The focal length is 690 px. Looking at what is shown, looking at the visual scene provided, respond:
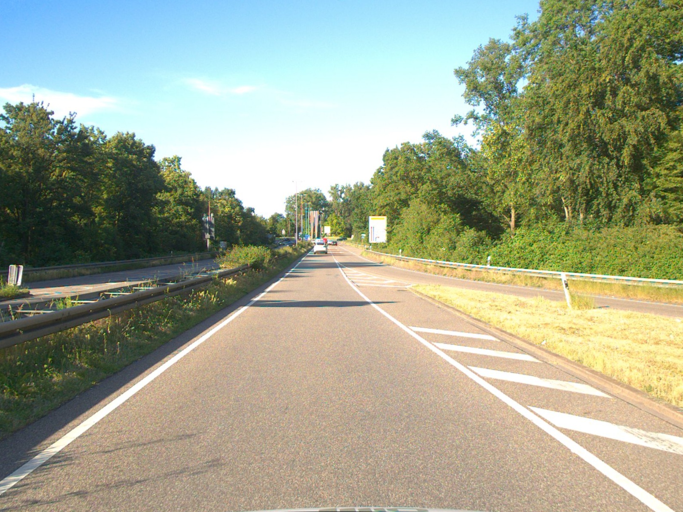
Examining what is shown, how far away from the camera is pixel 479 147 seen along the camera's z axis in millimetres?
73013

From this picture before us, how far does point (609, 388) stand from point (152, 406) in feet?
16.8

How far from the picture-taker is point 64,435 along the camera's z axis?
5849 mm

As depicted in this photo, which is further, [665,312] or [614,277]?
[614,277]

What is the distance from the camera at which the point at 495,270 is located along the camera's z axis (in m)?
37.7

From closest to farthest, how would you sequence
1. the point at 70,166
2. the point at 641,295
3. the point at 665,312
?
the point at 665,312, the point at 641,295, the point at 70,166

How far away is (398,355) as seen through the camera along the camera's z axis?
34.0 feet

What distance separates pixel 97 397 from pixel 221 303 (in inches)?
459

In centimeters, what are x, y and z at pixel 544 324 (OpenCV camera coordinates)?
(418, 136, 1426)

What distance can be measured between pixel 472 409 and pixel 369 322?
8280 mm

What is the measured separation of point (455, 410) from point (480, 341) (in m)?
5.46

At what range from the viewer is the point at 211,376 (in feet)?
28.0

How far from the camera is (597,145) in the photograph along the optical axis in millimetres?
42908

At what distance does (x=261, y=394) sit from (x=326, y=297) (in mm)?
15059

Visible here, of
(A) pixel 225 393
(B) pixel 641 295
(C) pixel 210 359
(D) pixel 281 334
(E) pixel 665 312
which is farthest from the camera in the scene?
(B) pixel 641 295

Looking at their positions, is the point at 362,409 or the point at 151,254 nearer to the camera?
the point at 362,409

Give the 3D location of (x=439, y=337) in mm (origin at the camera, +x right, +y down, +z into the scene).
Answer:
(1775, 1406, 12512)

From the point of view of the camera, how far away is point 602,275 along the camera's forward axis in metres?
29.2

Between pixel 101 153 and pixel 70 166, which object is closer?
pixel 70 166

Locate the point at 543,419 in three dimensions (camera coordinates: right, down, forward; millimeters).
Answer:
(1866, 1445, 6403)

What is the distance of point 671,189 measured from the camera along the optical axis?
131 feet

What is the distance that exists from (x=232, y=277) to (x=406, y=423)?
72.1ft

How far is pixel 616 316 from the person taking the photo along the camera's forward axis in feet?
59.4
